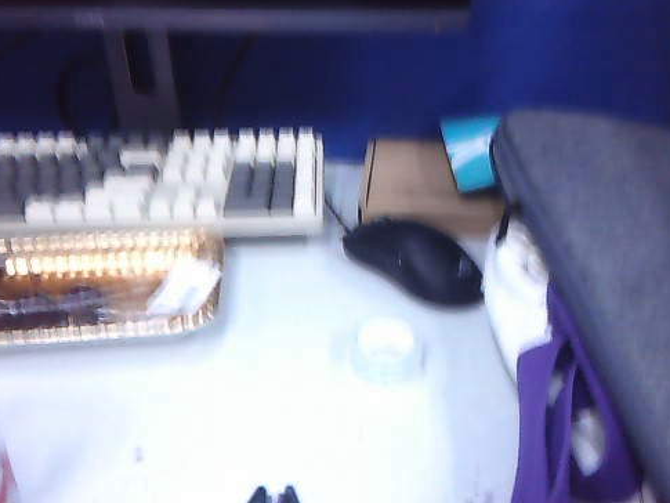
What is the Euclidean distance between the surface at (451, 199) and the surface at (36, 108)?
474 millimetres.
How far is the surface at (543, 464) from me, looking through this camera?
286 millimetres.
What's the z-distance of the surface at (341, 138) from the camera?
692 millimetres.
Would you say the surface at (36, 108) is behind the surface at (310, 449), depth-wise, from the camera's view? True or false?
True.
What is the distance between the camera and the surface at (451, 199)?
553 millimetres.
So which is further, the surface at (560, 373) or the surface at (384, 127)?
The surface at (384, 127).
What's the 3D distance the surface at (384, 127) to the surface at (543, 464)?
460 millimetres.
